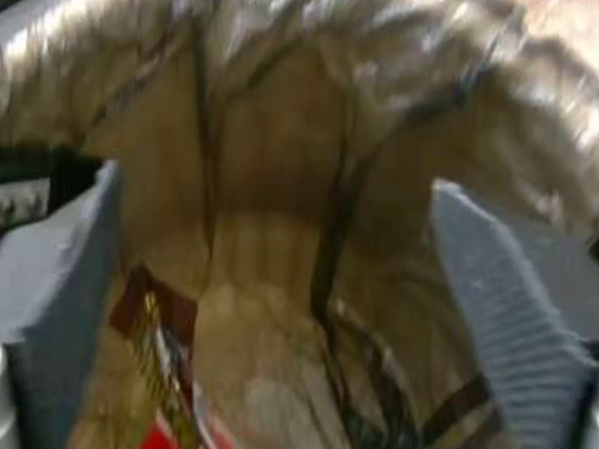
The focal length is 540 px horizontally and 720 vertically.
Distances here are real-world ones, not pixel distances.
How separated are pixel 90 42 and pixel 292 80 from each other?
0.232 ft

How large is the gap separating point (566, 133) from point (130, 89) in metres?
0.137

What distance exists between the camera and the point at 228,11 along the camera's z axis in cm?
16.8

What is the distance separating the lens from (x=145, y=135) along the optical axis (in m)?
0.211

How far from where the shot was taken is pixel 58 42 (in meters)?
0.156

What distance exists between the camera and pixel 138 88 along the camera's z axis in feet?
0.618

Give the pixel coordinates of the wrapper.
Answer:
[179, 381]

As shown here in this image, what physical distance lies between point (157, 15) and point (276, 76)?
0.046 m

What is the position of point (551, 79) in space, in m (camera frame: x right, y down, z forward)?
(0.066, -0.029, 0.151)

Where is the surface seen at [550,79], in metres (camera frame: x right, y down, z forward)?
(0.066, -0.029, 0.151)

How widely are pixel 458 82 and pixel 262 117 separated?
7.7cm

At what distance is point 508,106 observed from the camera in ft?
0.533

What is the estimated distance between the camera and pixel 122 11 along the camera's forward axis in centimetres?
16.0

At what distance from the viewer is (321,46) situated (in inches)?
7.03

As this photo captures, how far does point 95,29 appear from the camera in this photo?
6.27 inches
